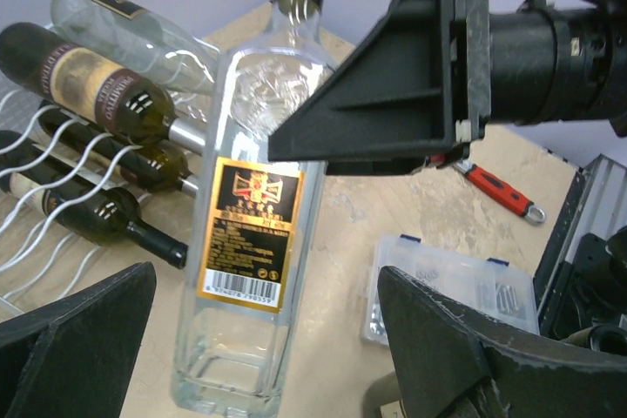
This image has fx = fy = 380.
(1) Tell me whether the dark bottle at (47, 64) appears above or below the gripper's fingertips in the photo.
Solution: above
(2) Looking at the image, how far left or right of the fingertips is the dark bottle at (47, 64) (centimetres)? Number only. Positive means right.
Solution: -24.7
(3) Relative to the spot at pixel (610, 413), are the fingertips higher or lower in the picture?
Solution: higher
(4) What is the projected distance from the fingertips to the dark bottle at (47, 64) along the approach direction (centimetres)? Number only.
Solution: 30.2
